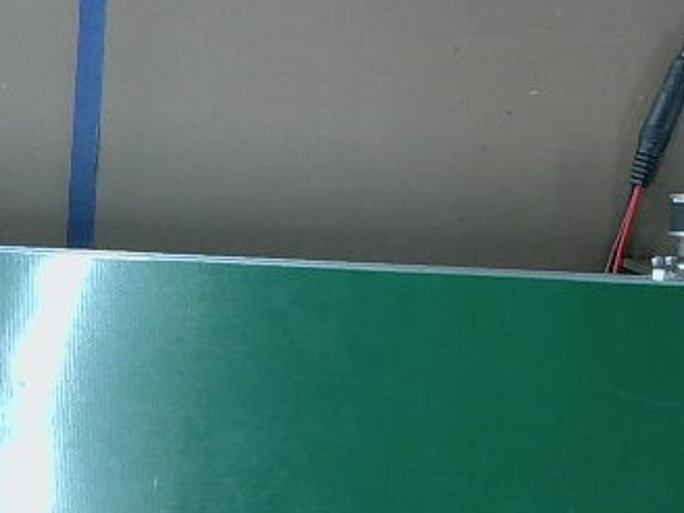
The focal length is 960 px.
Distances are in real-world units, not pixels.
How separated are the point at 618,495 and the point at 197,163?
19.3cm

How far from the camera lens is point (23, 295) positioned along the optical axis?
1.028ft

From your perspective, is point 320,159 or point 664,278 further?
point 320,159

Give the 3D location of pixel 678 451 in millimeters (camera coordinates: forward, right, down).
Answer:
(293, 104, 60)

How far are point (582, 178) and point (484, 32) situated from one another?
0.067 m

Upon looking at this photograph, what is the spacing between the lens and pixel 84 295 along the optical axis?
31.1cm

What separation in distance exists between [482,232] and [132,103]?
14.2cm

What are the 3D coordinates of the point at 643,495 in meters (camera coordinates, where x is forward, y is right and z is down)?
(0.295, 0.093, 0.074)

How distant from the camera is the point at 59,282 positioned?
0.312 metres

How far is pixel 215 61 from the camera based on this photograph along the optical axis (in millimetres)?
370

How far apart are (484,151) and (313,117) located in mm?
66

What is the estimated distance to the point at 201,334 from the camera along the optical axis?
308mm

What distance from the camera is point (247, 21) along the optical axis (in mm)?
368

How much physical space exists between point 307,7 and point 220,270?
4.64 inches

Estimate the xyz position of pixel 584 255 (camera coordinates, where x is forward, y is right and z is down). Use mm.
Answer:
(358, 91, 0)

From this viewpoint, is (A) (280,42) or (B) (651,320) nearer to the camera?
(B) (651,320)

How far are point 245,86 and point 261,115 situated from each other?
0.013 m

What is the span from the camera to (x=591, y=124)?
35.5cm

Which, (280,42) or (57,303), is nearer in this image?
(57,303)

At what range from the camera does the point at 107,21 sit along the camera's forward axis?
373 mm

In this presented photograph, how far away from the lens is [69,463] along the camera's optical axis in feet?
1.032
